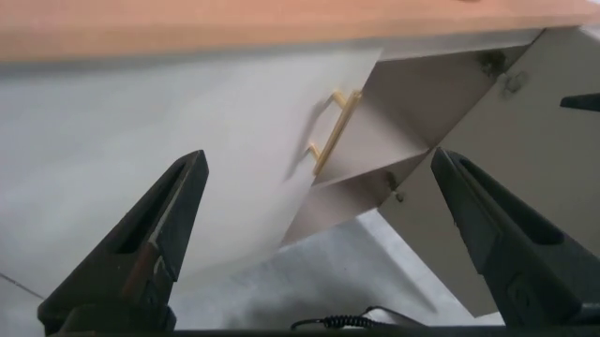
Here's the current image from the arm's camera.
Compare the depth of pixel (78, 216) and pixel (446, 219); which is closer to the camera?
pixel (78, 216)

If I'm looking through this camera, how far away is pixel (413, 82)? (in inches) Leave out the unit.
28.5

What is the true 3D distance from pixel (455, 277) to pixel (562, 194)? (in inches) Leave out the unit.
14.0

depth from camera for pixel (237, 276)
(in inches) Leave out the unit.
31.9

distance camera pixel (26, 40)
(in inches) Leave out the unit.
4.7

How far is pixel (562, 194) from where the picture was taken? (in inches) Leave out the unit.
21.4

